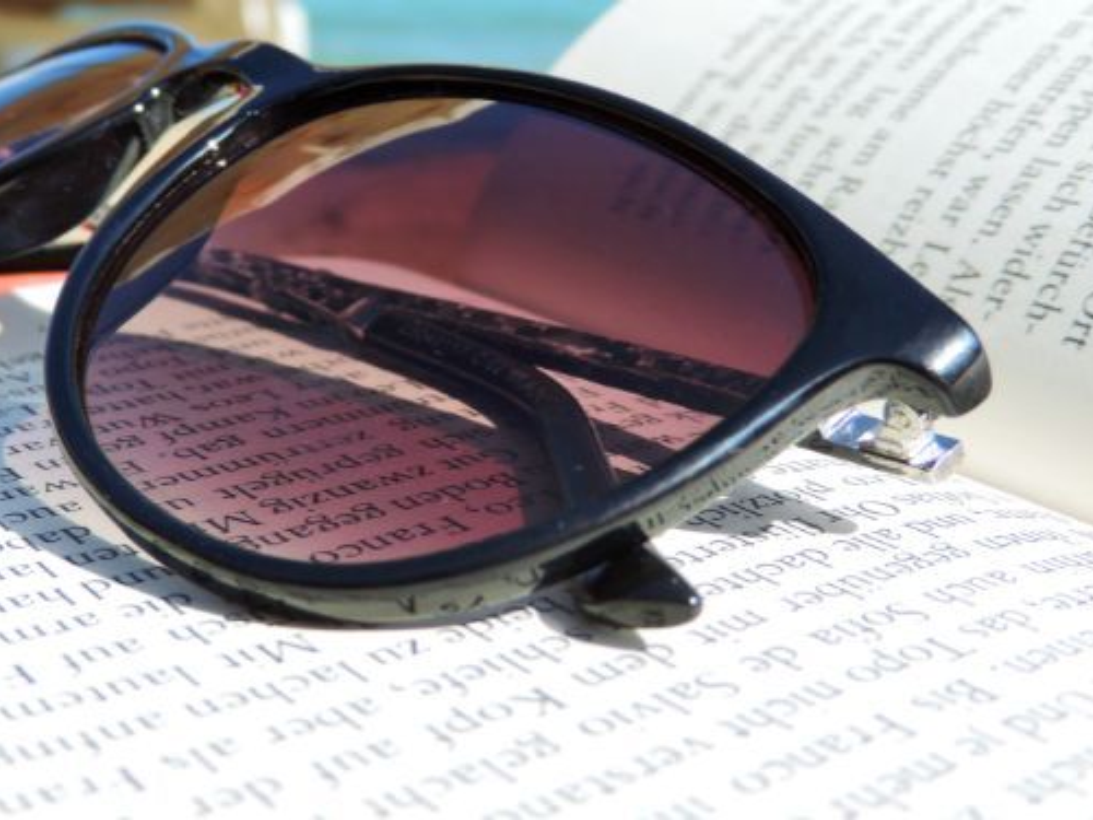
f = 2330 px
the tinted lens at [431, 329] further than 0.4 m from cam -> no
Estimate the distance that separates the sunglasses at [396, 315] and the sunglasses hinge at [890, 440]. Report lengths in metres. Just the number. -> 0.044
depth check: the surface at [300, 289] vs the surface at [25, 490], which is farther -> surface at [300, 289]
